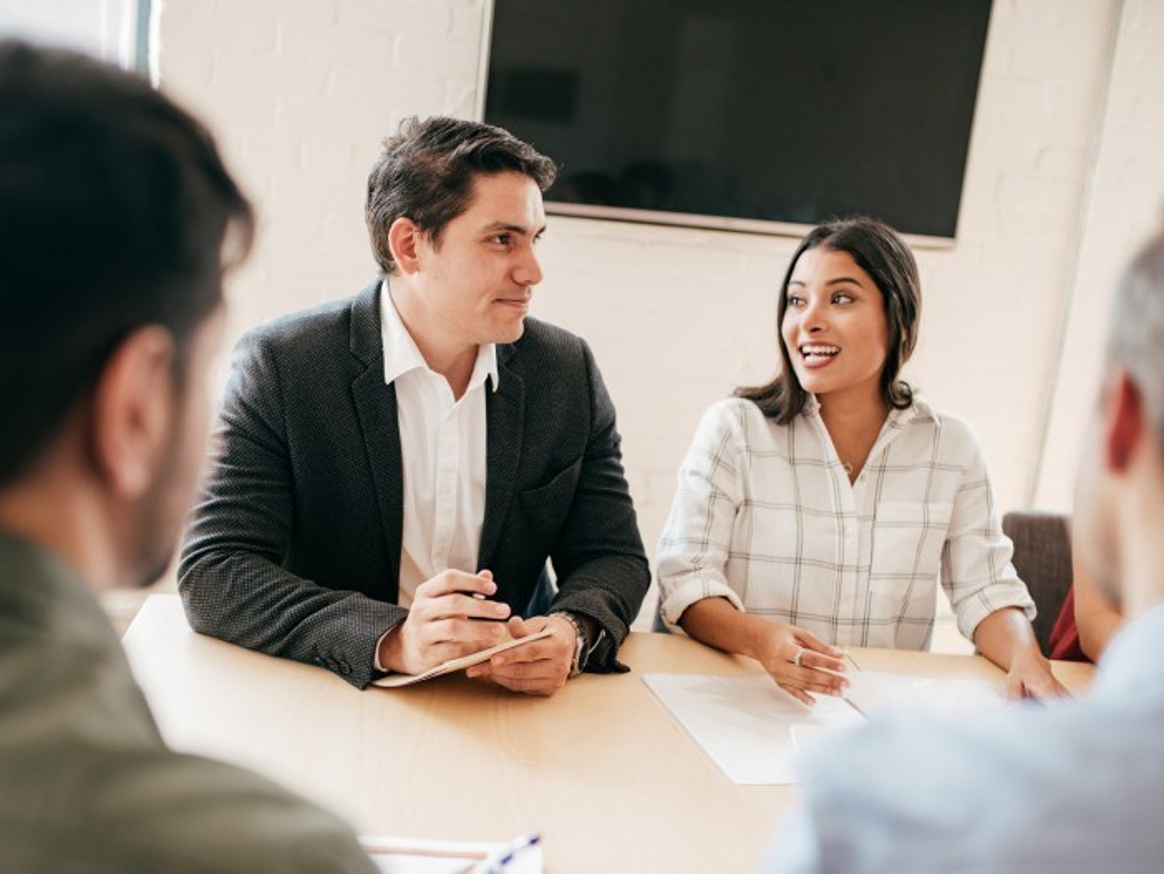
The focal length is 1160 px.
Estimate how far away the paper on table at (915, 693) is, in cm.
156.8
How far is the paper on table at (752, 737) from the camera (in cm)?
142.9
